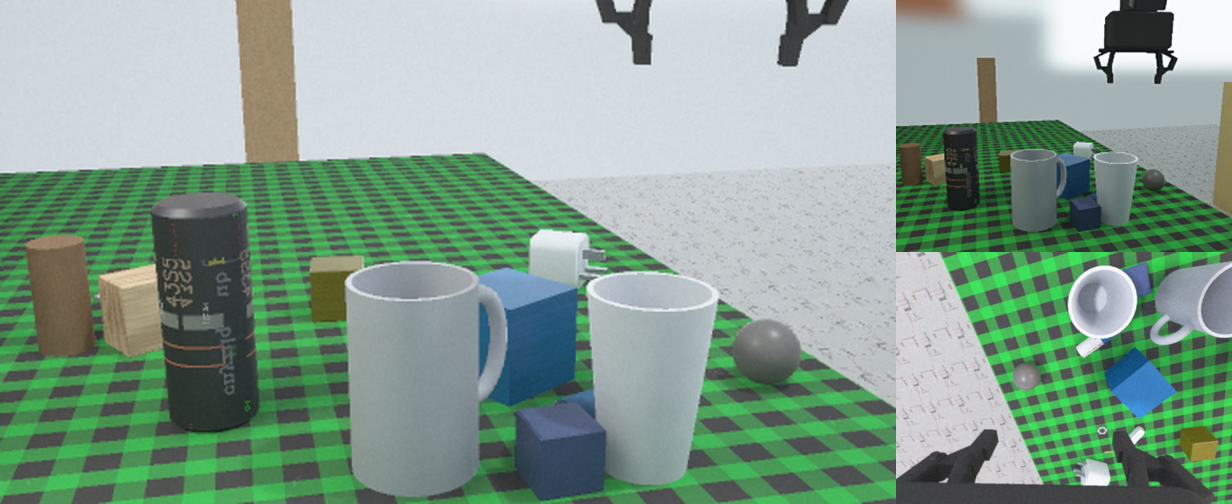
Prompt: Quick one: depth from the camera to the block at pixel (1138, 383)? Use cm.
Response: 26.9 cm

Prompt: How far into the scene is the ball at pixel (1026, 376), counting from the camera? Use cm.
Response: 29.4 cm

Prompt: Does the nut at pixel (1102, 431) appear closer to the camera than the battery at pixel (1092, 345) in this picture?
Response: no

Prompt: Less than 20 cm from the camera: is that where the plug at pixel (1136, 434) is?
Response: no

